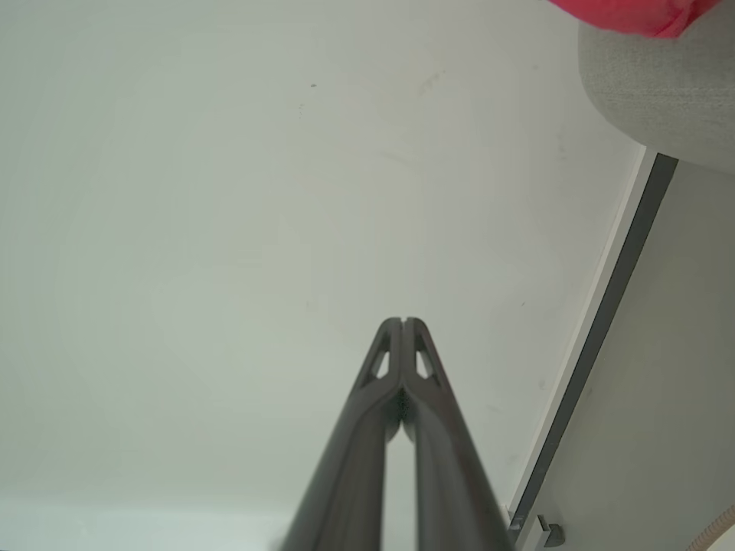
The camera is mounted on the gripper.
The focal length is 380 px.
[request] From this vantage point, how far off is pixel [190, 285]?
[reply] 0.704 m
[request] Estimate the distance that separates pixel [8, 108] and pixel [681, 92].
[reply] 0.812 m
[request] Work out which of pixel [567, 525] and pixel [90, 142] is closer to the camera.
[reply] pixel [90, 142]
